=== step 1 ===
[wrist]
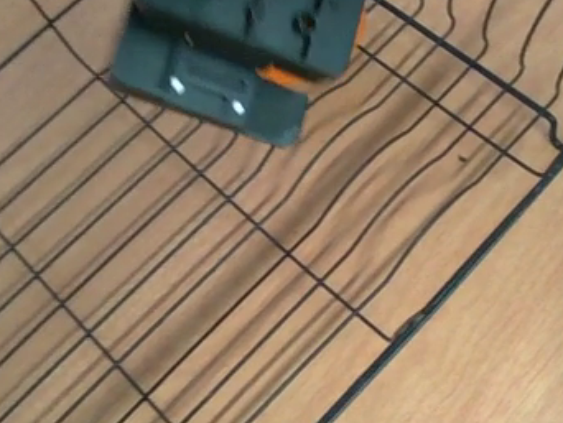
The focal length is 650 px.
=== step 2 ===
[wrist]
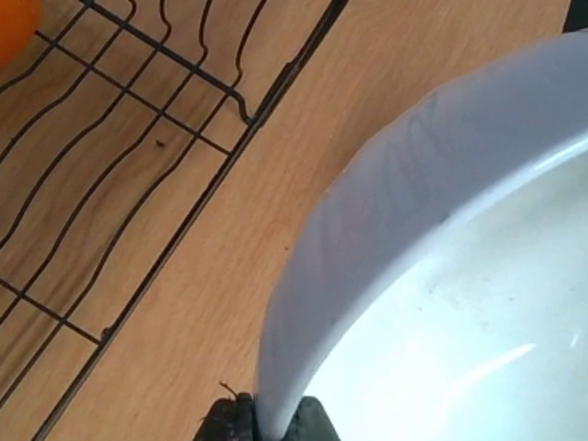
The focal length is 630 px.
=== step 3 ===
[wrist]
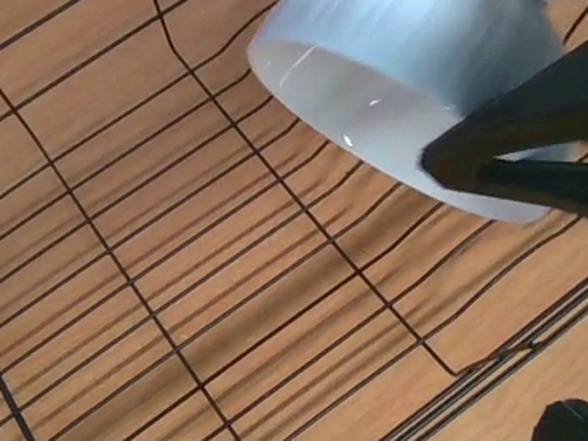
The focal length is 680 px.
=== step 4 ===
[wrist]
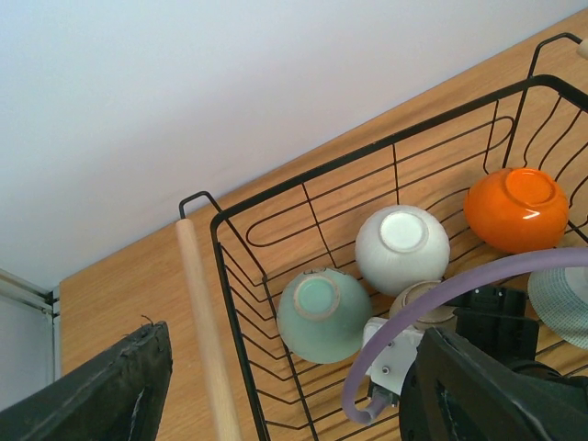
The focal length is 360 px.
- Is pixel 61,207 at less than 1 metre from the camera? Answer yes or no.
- yes
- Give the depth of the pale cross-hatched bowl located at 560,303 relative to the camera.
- 0.366 metres.
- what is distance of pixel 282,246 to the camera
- 0.546 metres or so.
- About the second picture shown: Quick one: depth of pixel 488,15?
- I'd say 0.481 metres.
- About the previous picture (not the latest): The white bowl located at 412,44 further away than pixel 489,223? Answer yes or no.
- no
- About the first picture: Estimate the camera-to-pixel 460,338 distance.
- 0.375 metres.
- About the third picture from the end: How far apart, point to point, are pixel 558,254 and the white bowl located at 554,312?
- They're about 0.014 metres apart.
